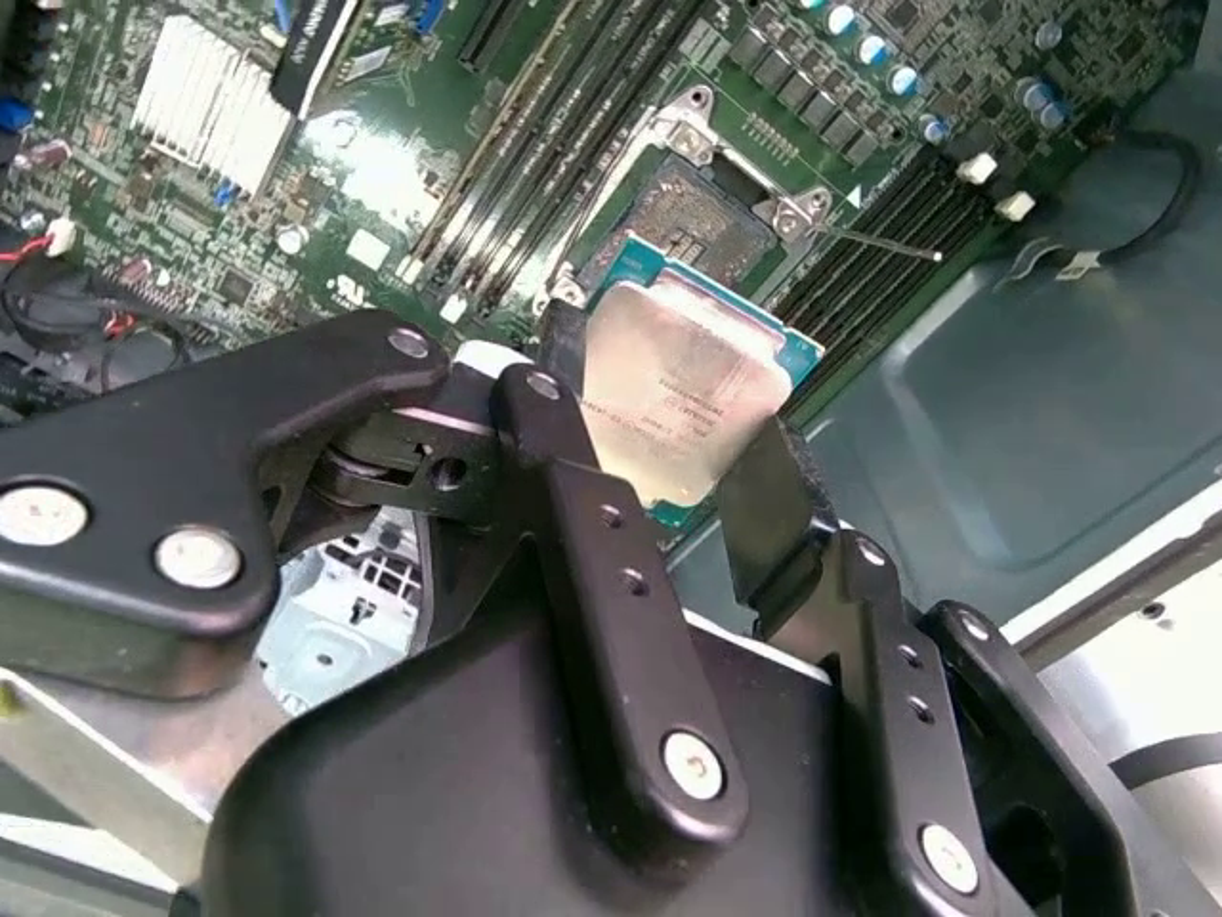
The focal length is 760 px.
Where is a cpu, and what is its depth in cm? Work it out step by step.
Position in the image: (676, 394)
Edge pixels: (584, 335), (749, 438)
Size in pixels = √((749 - 584)² + (438 - 335)²) = 195 px
Physical size ≈ 4.0 cm
Distance from the camera = focal length · physical size / size in pixels = 760 · 4.0 / 195 = 15.6 cm
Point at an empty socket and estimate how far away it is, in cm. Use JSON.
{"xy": [695, 214], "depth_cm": 27.3}
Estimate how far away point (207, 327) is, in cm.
30.7
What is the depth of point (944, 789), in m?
0.07
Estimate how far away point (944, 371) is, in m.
0.27
